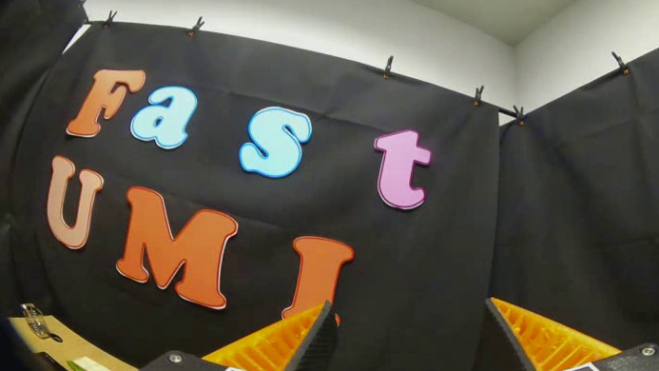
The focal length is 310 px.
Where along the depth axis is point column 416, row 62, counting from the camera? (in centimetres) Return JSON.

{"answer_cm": 189.9}

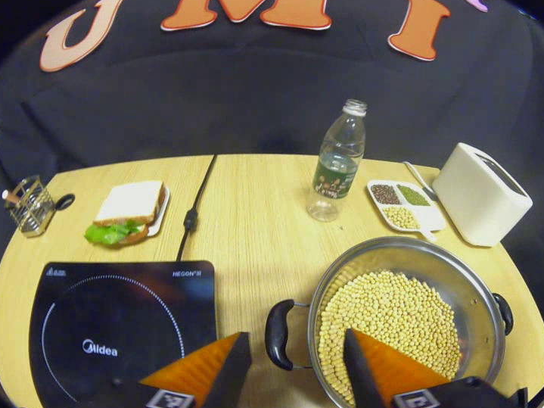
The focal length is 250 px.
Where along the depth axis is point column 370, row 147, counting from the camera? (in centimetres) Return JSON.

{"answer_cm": 63.2}

